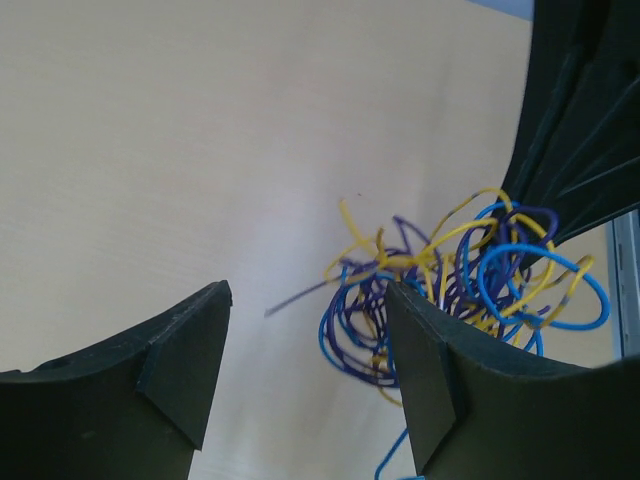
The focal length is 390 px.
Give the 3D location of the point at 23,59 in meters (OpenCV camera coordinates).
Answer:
(-0.291, -0.181, 0.377)

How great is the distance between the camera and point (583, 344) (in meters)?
0.34

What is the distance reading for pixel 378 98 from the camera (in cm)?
42.7

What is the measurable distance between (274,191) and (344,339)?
146 millimetres

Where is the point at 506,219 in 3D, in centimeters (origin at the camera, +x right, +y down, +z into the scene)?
(7.4, -1.0, 15.6)

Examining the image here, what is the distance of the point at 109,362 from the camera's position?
0.242 feet

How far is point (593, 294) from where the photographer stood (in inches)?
14.36

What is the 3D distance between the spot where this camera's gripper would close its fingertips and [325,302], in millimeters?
176

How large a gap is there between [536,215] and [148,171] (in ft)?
1.02

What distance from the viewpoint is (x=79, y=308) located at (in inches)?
11.43

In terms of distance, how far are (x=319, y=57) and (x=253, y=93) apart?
95mm

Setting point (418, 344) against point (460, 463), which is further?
point (418, 344)

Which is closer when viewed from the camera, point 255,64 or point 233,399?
point 233,399

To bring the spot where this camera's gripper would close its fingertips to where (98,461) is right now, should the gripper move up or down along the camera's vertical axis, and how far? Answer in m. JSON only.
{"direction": "down", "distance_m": 0.021}

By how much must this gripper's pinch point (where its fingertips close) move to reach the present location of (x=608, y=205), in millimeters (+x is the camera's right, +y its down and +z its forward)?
(125, -33, 12)

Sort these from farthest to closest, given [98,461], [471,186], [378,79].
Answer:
1. [378,79]
2. [471,186]
3. [98,461]

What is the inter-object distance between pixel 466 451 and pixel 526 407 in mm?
28

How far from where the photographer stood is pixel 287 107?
0.40 m

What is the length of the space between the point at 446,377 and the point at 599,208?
0.13m

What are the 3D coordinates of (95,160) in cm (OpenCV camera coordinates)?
(-20.1, -7.5, 34.3)

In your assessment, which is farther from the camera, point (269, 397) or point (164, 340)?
point (269, 397)

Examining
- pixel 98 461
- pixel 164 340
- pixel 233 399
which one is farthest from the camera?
pixel 233 399

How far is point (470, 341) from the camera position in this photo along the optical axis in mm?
86

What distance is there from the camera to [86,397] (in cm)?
6.1

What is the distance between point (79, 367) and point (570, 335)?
385mm

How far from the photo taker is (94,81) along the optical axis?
37.9 cm

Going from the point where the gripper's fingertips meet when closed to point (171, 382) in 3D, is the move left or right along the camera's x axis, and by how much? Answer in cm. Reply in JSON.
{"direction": "left", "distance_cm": 3.1}
